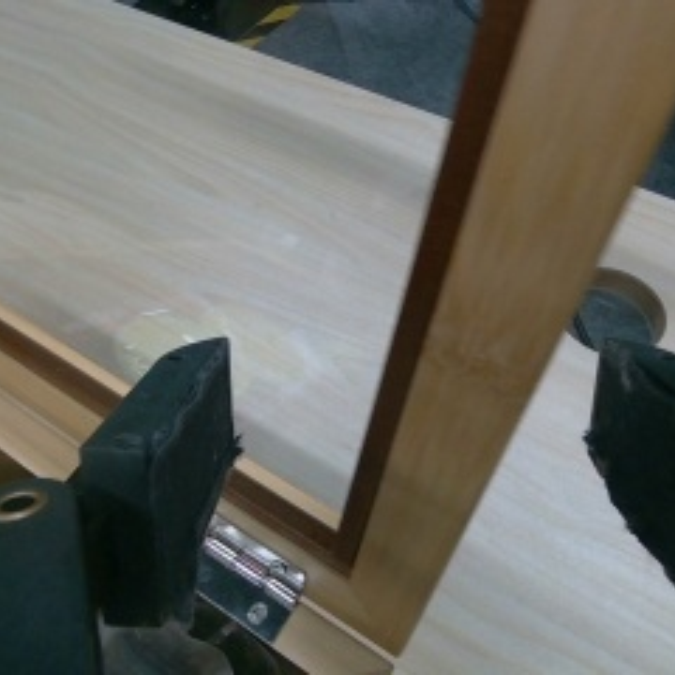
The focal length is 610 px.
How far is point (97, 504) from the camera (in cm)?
7.0
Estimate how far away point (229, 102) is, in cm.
36.9
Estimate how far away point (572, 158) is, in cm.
7.1
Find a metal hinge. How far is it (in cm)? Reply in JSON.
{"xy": [248, 583], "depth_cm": 15.6}
